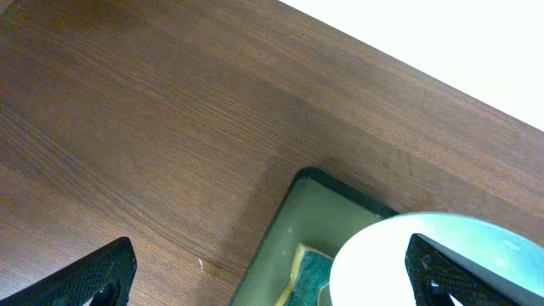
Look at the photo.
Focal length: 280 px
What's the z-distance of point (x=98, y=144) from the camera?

37.6 cm

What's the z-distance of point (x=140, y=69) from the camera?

41.2 cm

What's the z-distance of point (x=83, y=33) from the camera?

41.6 cm

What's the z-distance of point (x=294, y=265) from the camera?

35.0 cm

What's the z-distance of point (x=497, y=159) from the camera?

44.2 cm

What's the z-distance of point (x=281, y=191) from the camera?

38.9 cm

